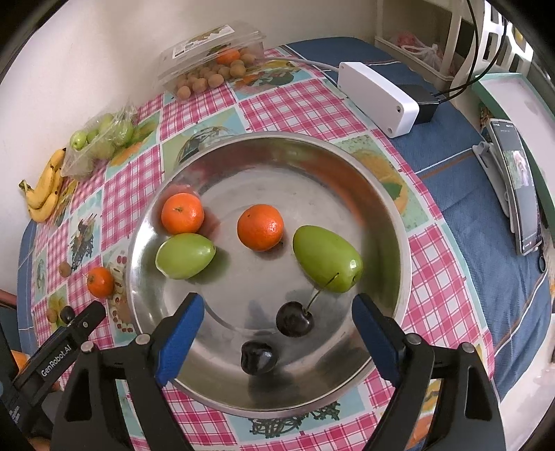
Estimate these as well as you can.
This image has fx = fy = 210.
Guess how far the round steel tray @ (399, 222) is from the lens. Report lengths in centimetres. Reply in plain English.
The round steel tray @ (399, 222) has a depth from the camera of 13.1 centimetres.
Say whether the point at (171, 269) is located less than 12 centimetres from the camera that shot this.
no
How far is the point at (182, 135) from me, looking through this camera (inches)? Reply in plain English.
The point at (182, 135) sits 9.6 inches from the camera.
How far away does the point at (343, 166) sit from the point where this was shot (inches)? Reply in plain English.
In camera coordinates, the point at (343, 166) has a depth of 6.2 inches.
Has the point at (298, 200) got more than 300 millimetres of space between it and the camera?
no
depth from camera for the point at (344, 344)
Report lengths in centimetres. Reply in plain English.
The point at (344, 344) appears at a camera distance of 13.7 centimetres.
